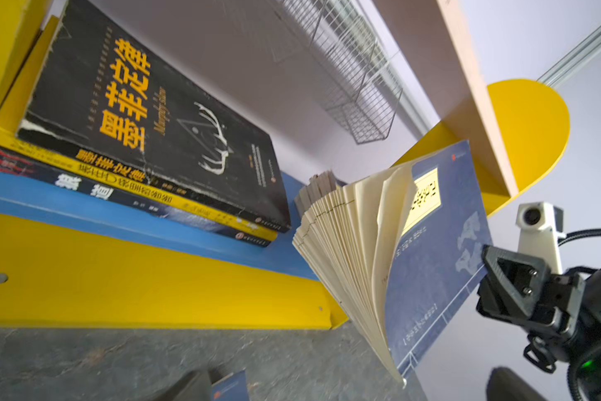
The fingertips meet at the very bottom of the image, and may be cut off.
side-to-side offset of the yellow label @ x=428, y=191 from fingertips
Around 7 cm right.
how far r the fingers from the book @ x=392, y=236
Something like 11 cm.
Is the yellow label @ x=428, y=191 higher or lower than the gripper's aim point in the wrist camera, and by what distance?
Approximately 1 cm up.
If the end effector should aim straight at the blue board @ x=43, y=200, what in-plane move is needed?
Approximately 19 cm left and 2 cm up.
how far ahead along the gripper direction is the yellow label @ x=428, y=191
That'd be 15 cm.
